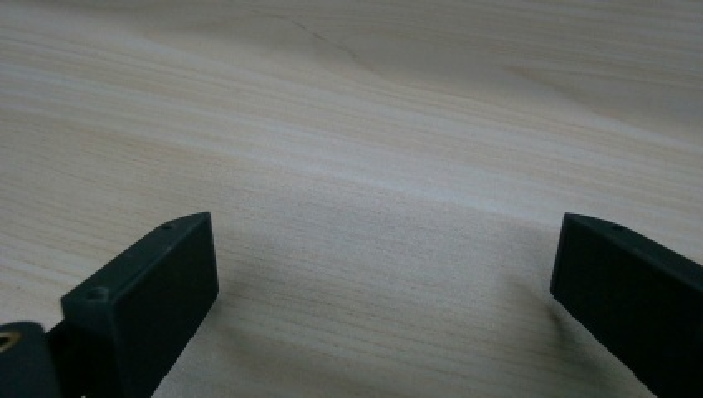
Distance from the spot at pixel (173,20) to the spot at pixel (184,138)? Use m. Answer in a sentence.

The vector from the spot at pixel (184,138) to the spot at pixel (173,20) has a length of 0.090 metres.

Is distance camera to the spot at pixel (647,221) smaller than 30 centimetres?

yes

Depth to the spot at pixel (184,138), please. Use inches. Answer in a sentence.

The spot at pixel (184,138) sits 6.4 inches from the camera.

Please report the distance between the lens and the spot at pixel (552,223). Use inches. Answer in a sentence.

In this image, the depth of the spot at pixel (552,223) is roughly 5.5 inches.

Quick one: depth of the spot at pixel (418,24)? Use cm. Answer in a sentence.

In this image, the depth of the spot at pixel (418,24) is roughly 20.1 centimetres.

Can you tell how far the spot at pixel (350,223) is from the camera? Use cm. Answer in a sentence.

The camera is separated from the spot at pixel (350,223) by 14.1 centimetres.

